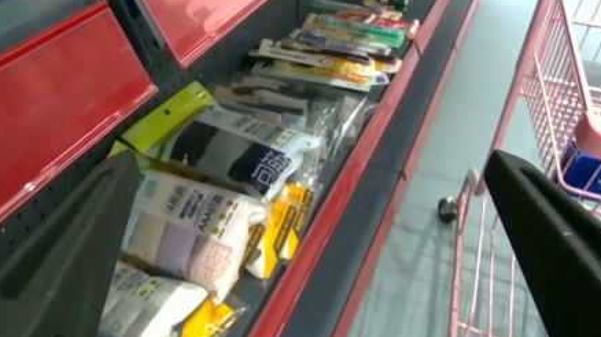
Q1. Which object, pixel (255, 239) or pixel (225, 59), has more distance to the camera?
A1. Pixel (225, 59)

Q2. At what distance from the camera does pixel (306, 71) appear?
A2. 34.9 inches

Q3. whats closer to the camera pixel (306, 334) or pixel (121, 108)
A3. Pixel (121, 108)

